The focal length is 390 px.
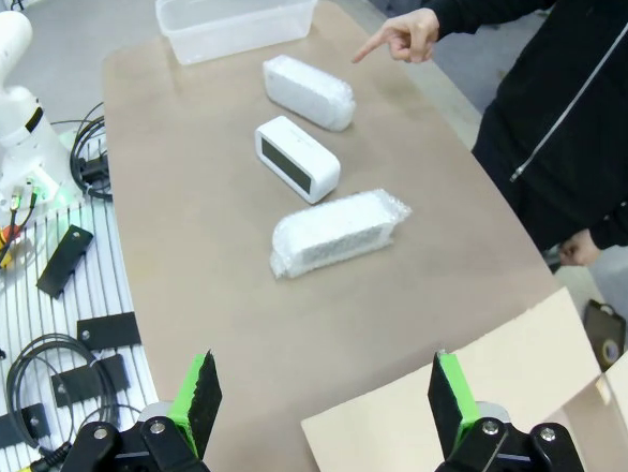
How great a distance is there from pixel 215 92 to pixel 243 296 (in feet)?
1.346

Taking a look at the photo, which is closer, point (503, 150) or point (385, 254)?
point (385, 254)

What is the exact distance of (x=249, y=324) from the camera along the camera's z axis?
484mm

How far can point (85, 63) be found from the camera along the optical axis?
210.1cm

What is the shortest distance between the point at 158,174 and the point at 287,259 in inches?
11.41

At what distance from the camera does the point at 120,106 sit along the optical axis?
673mm

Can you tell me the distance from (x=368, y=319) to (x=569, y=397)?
27.5cm

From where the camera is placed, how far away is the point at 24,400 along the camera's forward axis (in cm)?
52.1

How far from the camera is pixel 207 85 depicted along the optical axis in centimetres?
70.1

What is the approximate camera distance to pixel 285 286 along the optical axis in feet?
1.679

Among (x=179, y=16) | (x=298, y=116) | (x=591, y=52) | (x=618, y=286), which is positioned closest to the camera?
(x=591, y=52)

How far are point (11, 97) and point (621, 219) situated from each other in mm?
1152

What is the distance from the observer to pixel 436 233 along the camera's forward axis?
56.4cm

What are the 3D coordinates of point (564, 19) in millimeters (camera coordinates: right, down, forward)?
(419, -365, 482)

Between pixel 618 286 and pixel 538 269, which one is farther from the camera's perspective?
pixel 618 286

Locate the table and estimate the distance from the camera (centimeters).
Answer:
(207,253), 53.0 centimeters

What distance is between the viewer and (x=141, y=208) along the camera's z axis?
56.1 cm

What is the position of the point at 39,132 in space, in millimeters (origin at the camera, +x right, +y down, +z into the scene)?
(-545, -213, 620)
